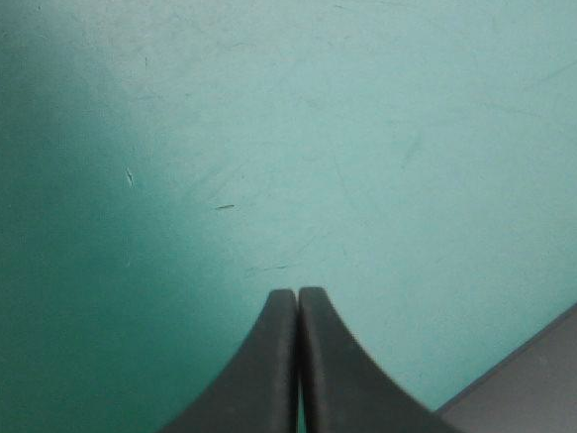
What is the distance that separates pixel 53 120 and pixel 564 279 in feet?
0.849

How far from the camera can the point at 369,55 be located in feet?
0.862

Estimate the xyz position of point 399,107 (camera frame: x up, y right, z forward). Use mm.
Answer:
(57, 58, 253)

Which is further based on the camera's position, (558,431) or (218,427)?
(558,431)

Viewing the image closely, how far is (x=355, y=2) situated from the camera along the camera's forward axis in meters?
0.274

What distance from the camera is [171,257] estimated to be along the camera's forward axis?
0.230 m

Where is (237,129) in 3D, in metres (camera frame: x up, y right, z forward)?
(0.045, -0.026, 0.249)

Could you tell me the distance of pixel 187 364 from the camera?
21.5 centimetres

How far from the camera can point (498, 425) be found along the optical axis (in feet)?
0.674

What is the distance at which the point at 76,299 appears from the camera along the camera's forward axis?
0.224 metres

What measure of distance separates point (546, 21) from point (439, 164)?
0.356 feet

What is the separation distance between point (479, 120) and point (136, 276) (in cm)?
18.6

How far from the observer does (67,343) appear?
0.219 metres

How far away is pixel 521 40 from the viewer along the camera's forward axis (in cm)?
26.4

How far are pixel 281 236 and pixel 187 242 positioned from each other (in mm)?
44

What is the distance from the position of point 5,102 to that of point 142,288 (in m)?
0.125

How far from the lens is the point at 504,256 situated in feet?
0.751

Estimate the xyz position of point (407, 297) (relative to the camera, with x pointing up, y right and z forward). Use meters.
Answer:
(-0.037, 0.054, 0.223)

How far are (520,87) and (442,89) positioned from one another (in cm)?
4.0

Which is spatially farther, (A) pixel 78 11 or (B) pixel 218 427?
(A) pixel 78 11

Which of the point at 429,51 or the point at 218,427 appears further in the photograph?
the point at 429,51
